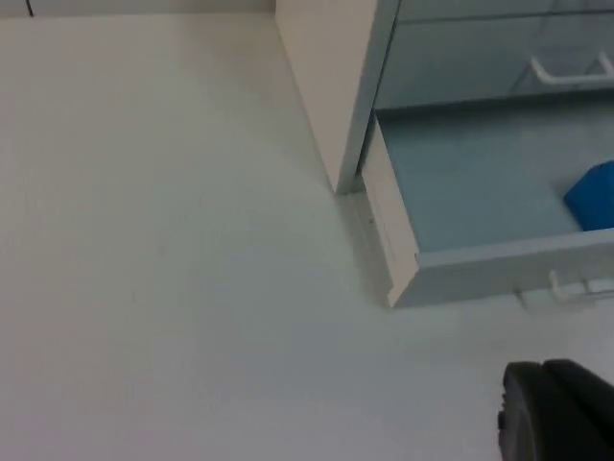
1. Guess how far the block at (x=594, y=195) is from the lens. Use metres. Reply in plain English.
The camera is separated from the block at (x=594, y=195) by 0.514 m.
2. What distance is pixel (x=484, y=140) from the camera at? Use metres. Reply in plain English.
The estimated depth of pixel (x=484, y=140) from the camera is 0.575 m.
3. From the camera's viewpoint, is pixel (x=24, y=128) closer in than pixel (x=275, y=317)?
no
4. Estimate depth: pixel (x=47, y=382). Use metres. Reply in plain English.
Along the camera's viewing axis, pixel (x=47, y=382) is 0.415 m out.
